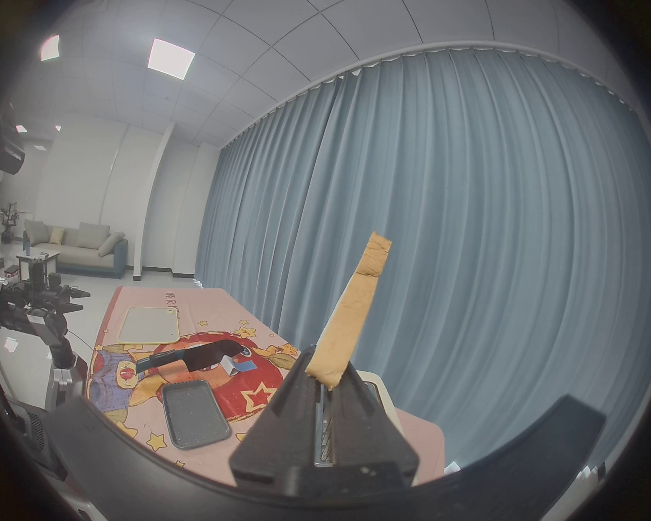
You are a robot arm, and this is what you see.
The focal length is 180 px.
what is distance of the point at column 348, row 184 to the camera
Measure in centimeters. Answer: around 112.8 centimeters
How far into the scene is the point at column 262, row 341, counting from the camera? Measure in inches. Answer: around 21.8 inches
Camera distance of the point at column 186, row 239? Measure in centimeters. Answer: around 299.0 centimeters
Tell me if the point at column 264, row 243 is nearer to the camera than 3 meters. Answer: yes
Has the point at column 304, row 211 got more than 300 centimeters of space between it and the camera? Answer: no
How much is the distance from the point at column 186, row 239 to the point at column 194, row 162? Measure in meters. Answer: around 1.636 meters
